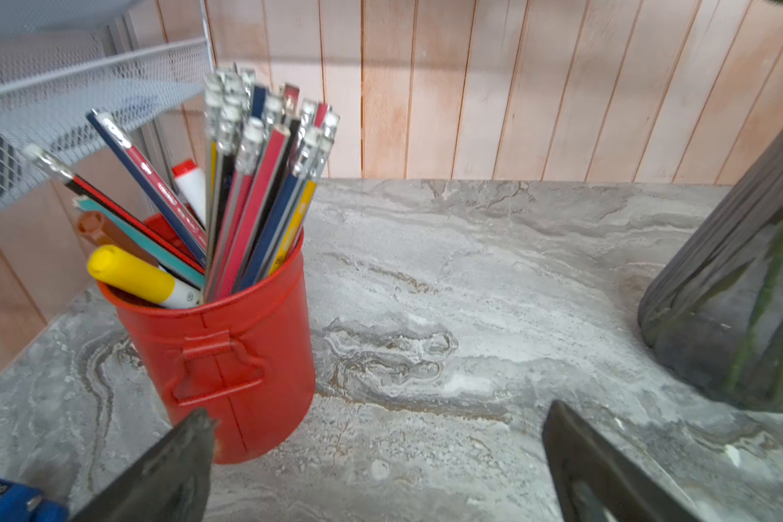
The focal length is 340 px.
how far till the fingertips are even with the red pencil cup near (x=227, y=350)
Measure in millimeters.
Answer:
47 mm
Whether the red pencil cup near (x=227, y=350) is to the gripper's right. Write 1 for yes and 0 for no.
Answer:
0
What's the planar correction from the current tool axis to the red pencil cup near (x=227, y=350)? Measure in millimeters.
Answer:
65 mm to the left and 25 mm down
